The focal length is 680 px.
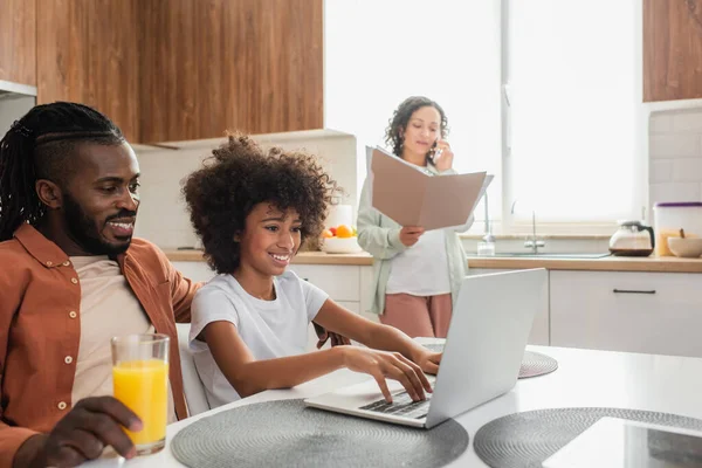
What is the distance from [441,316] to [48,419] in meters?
1.64

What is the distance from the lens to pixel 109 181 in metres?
1.18

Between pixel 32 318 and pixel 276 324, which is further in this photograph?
pixel 276 324

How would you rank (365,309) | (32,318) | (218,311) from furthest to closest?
1. (365,309)
2. (218,311)
3. (32,318)

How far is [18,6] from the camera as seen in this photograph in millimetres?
2885

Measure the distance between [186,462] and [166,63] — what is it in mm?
3156

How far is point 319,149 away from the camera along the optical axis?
3.52 m

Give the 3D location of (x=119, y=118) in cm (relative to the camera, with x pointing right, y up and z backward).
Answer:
(-119, 59, -348)

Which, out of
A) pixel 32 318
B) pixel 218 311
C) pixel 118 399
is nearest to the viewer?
pixel 118 399

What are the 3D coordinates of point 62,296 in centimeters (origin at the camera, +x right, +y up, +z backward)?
(-47, -10, -111)

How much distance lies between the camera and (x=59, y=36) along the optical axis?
3092 mm

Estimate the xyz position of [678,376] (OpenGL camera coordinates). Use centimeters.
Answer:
(54, -24, -113)

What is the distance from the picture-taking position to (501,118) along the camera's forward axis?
3.31 metres

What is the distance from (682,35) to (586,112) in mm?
683

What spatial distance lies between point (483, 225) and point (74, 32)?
2160 millimetres

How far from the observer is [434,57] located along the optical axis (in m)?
3.46

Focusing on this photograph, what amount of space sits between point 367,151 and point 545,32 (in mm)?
1542

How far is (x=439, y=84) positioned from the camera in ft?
11.3

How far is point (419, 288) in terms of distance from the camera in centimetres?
249

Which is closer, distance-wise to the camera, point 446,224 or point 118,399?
point 118,399

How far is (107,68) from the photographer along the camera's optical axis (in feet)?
11.1

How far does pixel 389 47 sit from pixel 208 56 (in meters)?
0.93
